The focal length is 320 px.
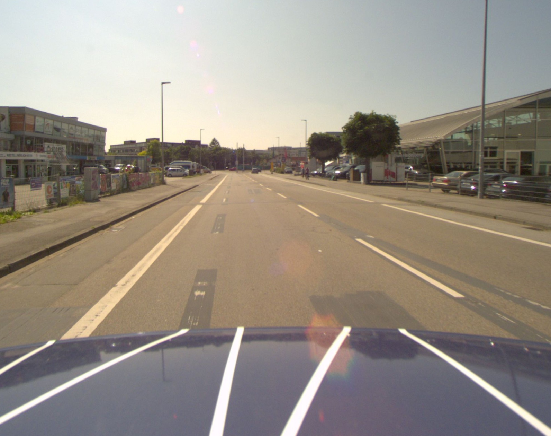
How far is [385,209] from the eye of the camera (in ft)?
44.9

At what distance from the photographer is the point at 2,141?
3995 centimetres

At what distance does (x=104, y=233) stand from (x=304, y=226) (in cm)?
545

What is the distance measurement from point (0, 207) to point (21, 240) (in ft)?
8.82

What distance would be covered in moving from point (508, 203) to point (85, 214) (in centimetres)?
1669

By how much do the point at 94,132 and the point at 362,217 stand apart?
231 feet

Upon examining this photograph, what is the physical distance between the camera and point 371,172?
31.4 metres

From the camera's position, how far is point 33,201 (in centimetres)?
956

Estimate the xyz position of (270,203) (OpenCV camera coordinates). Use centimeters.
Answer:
(-31, -69, 1421)

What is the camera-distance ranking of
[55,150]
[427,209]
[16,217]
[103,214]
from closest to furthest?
[16,217]
[103,214]
[427,209]
[55,150]

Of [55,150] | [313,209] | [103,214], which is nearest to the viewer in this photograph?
[103,214]

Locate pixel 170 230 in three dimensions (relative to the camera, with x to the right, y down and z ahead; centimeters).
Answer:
(-292, 32, 854)

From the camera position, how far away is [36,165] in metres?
34.6

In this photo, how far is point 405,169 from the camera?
31388mm

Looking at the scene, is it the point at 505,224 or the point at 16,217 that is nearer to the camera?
the point at 16,217

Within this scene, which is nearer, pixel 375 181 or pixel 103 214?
pixel 103 214

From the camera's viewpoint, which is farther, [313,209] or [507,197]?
[507,197]

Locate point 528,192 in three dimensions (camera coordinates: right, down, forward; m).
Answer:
(9.86, -1.14, 13.60)

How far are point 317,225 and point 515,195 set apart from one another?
10432 millimetres

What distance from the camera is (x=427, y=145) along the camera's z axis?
105 ft

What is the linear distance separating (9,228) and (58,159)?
52834mm

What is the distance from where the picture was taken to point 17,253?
18.6ft

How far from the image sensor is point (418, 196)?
1856cm
